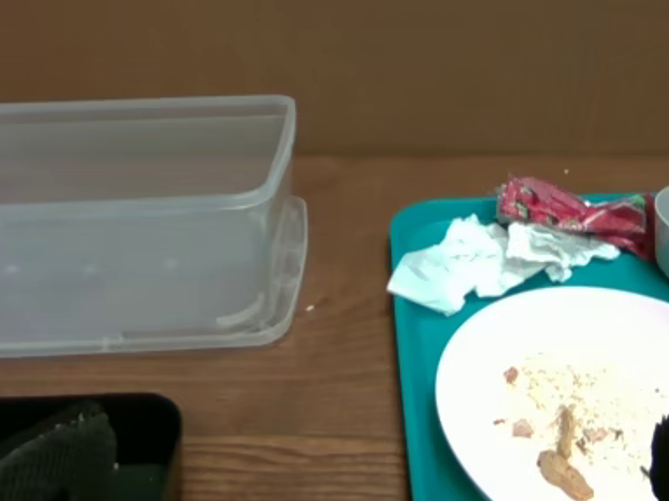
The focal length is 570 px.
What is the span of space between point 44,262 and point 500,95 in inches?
17.07

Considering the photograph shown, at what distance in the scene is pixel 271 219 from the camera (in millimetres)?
337

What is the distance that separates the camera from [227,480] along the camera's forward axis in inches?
11.26

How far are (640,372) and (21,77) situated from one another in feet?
2.04

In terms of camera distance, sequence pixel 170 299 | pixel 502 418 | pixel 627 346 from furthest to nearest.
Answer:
pixel 170 299, pixel 627 346, pixel 502 418

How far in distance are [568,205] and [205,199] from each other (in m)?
0.27

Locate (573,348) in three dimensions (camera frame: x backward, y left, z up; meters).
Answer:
(-0.325, -0.142, -0.058)

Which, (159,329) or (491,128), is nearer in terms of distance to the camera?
(159,329)

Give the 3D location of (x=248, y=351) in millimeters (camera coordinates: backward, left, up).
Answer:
(-365, 53, -63)

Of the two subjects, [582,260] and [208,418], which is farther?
[582,260]

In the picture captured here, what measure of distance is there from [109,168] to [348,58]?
0.803ft

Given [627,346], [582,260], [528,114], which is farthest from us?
[528,114]

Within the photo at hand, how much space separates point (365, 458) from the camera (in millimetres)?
291

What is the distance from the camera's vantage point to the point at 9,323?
36.4 centimetres

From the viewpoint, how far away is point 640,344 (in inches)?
12.60

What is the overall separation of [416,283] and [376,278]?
0.155 ft

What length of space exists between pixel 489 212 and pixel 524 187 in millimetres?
62

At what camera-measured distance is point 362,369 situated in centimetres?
34.4

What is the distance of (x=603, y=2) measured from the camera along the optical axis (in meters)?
0.50

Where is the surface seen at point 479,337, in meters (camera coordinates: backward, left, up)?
(-0.325, -0.085, -0.051)

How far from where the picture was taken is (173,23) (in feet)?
1.82

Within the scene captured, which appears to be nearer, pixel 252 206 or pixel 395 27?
pixel 252 206

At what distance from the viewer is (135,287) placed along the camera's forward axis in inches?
13.93
